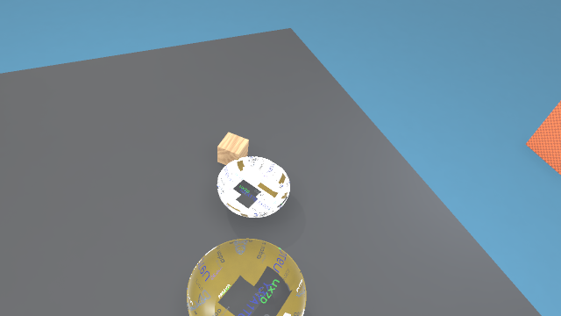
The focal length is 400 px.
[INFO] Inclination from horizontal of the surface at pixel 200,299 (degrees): 46 deg
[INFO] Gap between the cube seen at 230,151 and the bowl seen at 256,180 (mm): 5 millimeters
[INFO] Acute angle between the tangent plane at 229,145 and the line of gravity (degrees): 89 deg
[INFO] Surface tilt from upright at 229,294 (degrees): 90 deg
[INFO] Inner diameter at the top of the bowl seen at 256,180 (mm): 111 millimeters
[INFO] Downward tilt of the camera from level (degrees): 47 deg
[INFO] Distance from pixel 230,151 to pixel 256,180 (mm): 66 millimeters
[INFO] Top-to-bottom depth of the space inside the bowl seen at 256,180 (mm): 30 millimeters
